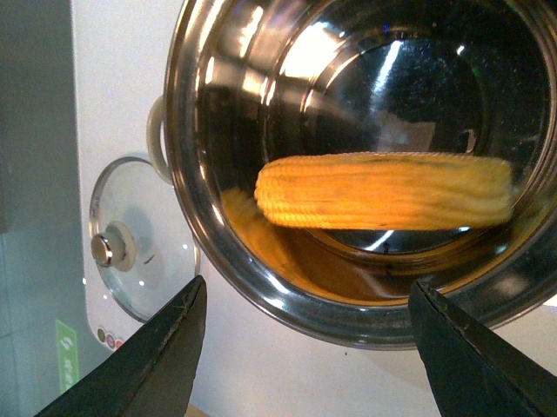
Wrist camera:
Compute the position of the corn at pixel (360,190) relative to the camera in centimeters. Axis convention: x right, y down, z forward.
(4.9, -1.3, 20.5)
